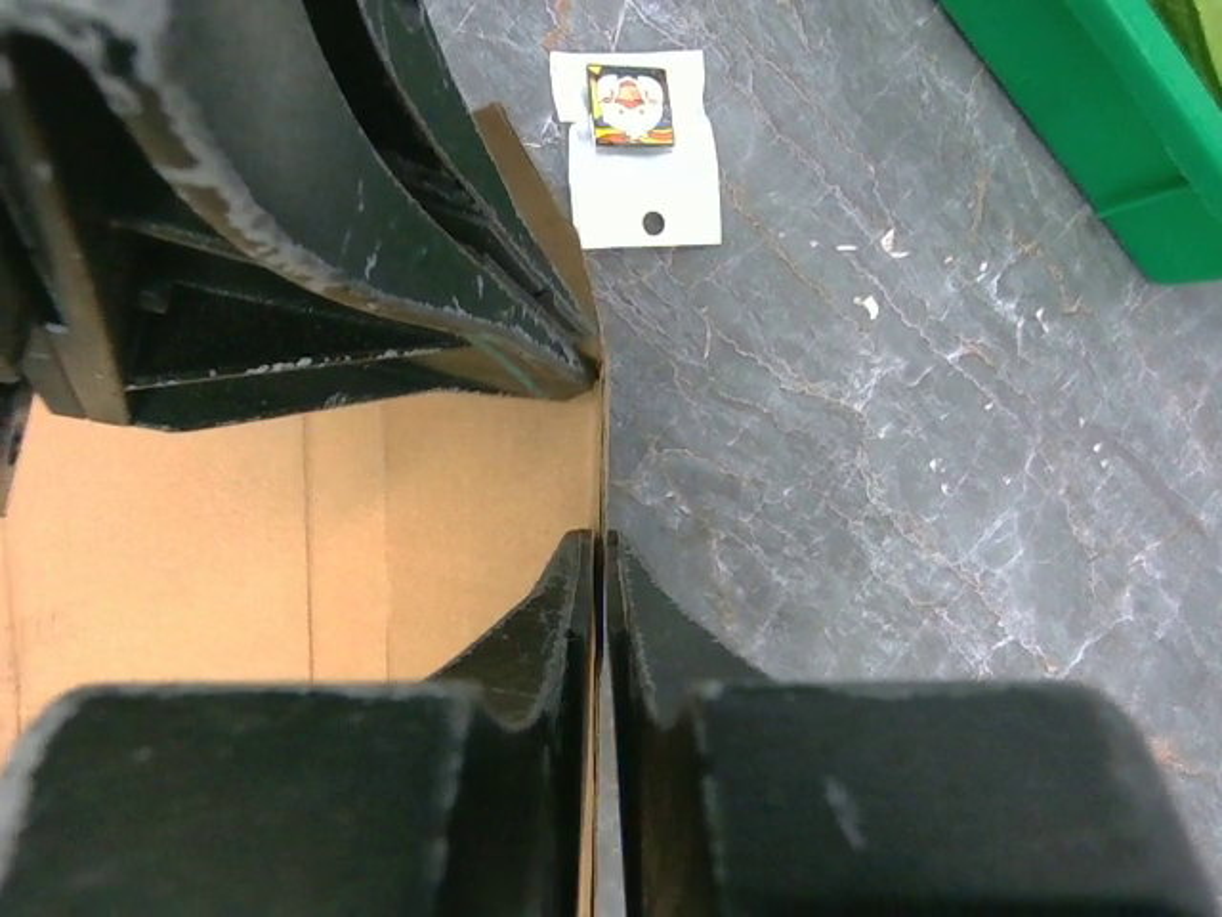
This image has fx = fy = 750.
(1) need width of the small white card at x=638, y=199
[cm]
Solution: 5.0 cm
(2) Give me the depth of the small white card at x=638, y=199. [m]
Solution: 0.242 m
